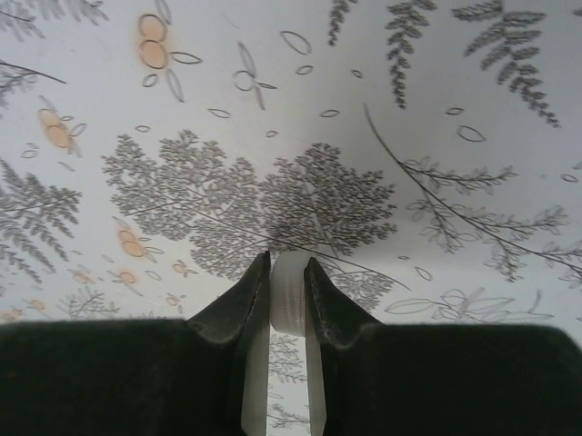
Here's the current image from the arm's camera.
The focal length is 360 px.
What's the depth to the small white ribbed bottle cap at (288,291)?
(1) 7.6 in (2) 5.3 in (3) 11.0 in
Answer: (2)
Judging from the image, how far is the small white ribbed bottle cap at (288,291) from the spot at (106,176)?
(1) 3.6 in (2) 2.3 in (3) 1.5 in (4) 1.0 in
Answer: (1)
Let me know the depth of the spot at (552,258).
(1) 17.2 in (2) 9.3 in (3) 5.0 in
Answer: (3)
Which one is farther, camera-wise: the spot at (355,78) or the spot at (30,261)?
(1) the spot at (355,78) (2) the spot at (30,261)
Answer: (2)
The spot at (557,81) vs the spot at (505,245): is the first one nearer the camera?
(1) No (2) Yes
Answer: (2)
